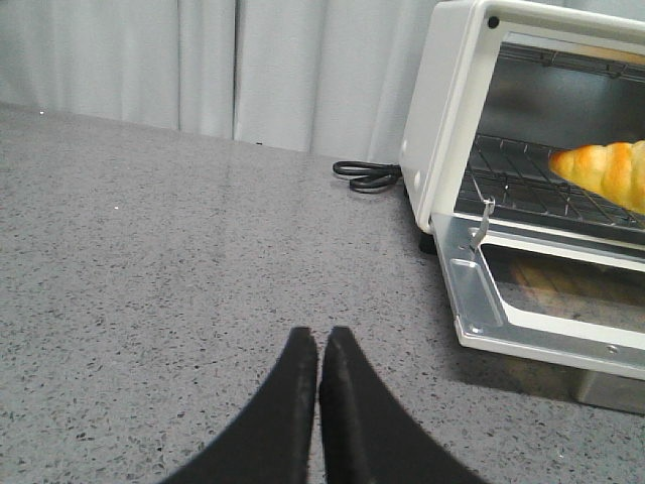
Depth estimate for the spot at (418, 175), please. It's 0.432 m away.
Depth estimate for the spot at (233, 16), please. It's 0.607 m away.
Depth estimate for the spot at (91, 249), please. It's 0.349 m away.
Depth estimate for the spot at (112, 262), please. It's 0.338 m away.
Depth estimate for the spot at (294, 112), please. It's 0.650 m away.
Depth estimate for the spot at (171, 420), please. It's 0.224 m away.
